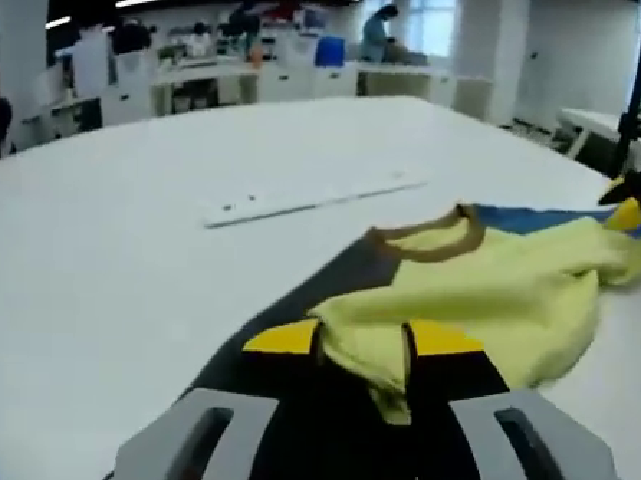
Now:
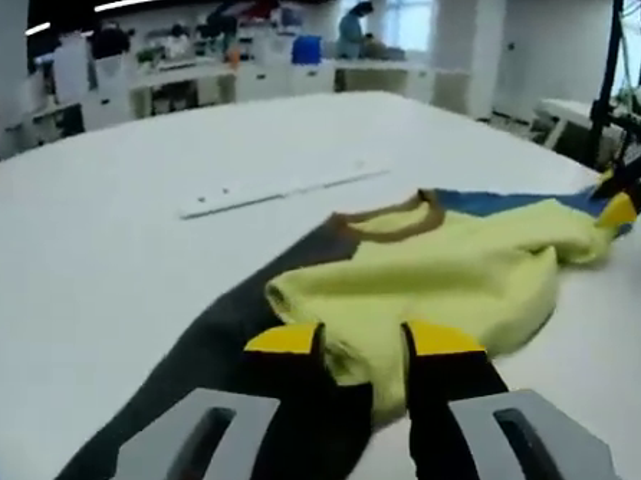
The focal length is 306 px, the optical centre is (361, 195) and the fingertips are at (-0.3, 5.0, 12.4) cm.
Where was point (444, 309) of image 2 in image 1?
[492, 338]
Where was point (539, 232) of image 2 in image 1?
[581, 253]
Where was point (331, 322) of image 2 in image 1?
[375, 352]
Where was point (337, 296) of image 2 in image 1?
[381, 324]
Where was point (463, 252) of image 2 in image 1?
[510, 276]
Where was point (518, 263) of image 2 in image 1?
[563, 288]
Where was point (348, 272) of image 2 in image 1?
[393, 297]
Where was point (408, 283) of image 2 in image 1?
[454, 309]
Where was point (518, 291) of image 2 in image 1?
[564, 318]
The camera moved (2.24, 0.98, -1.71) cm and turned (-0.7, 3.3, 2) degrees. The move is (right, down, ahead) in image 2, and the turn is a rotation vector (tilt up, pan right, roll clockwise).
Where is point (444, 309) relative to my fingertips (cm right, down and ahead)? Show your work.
Same point in image 1: (492, 338)
Lens distortion: too large to triangulate
Depth by eye ~ 19.1 cm
Right of the camera ~ 5.6 cm
Down from the camera ~ 7.8 cm
From the fingertips = (right, down, depth) - fingertips = (5.6, 7.8, 19.1) - (-0.3, 5.0, 12.4) = (5.9, 2.8, 6.7) cm
Between the fingers? no
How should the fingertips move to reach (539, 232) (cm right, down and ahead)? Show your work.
Same point in image 1: (581, 253)
Lens distortion: too large to triangulate
Depth by eye ~ 24.9 cm
Right of the camera ~ 16.6 cm
Down from the camera ~ 3.5 cm
From the fingertips = (right, down, depth) - fingertips = (16.6, 3.5, 24.9) - (-0.3, 5.0, 12.4) = (16.9, -1.5, 12.5) cm
Between the fingers? no
